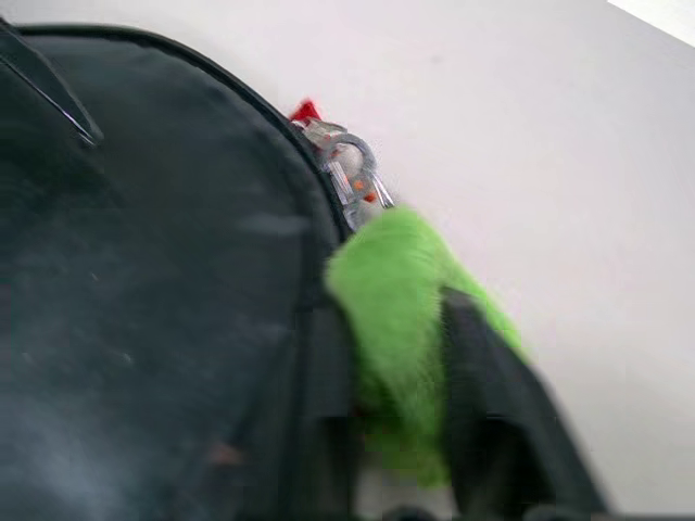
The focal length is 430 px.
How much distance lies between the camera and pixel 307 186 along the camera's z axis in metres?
0.132

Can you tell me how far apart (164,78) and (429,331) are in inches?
5.21

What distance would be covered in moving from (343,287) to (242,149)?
72 mm

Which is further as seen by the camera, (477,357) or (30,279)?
(30,279)

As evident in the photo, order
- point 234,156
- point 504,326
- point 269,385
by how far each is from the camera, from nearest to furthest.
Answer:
point 269,385
point 504,326
point 234,156

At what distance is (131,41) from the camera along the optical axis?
0.169 meters

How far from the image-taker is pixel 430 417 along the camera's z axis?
0.240ft

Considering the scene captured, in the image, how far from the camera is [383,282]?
0.083m

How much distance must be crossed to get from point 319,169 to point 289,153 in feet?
0.039

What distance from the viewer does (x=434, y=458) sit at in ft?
0.253

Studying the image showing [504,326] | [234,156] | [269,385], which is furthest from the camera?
[234,156]

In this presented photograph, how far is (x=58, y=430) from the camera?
85 mm

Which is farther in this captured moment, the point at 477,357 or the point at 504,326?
the point at 504,326

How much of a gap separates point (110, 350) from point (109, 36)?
141mm

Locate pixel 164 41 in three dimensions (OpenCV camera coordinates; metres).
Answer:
(-0.069, -0.086, 0.165)

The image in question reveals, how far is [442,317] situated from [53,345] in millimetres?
83

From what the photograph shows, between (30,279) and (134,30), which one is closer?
(30,279)

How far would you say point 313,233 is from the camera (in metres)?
0.122

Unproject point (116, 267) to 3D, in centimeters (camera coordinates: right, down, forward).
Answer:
(-5.5, 0.2, 10.3)

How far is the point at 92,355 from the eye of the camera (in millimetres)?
92

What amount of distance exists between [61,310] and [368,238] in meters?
0.072

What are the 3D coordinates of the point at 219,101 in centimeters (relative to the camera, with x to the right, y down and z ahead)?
(-4.2, -5.5, 14.7)

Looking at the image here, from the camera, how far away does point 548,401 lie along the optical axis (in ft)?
0.229
